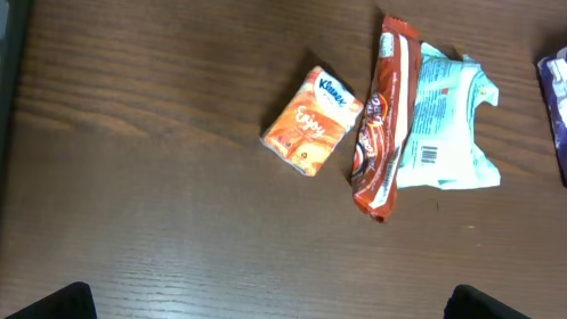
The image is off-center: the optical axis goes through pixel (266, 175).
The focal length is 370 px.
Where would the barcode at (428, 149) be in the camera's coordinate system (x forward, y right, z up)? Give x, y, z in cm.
(29.6, 12.9, 2.0)

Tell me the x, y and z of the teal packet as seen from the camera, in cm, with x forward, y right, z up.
(29.4, 14.1, 0.9)

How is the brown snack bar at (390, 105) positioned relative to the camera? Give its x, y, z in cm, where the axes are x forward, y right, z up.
(29.7, 9.9, 5.6)

